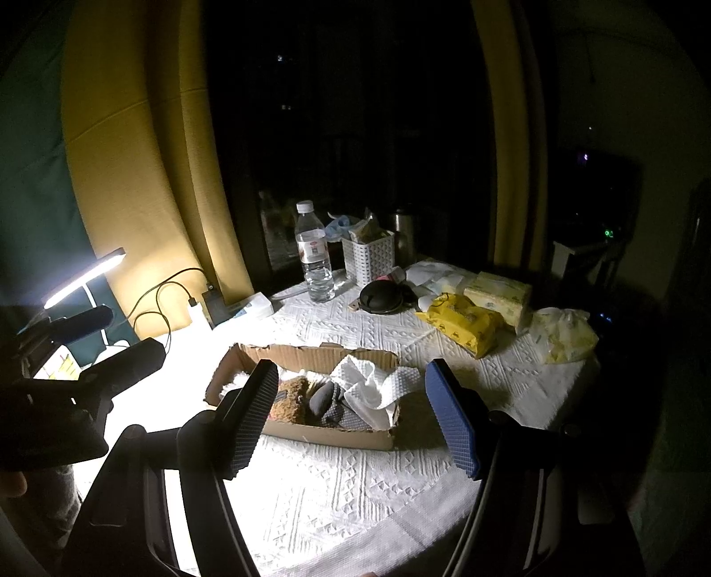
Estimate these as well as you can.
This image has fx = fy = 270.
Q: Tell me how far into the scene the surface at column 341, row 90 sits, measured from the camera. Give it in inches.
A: ~21.2 in
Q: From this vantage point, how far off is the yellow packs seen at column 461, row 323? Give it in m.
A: ~0.431 m
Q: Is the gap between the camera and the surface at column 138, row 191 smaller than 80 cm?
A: Yes
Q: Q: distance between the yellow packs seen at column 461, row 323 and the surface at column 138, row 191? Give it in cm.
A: ~60.5 cm
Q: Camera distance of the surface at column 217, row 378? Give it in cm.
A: ~35.7 cm
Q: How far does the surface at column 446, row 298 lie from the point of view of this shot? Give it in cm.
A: ~49.0 cm
